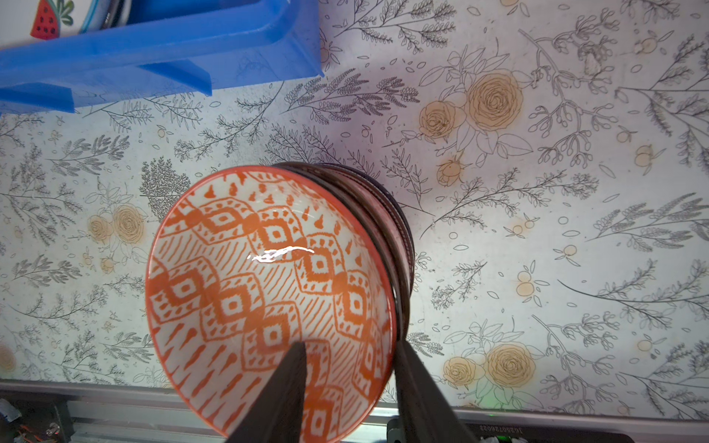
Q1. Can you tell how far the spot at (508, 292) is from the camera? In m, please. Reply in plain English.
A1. The spot at (508, 292) is at a depth of 0.204m.

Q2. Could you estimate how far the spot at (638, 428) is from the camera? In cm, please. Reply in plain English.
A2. From where the picture was taken, the spot at (638, 428) is about 20.0cm away.

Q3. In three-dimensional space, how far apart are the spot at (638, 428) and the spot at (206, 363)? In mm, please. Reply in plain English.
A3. The real-world distance between the spot at (638, 428) and the spot at (206, 363) is approximately 326mm.

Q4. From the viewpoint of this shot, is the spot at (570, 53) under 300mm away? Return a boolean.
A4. true

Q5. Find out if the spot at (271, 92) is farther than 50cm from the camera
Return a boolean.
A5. false

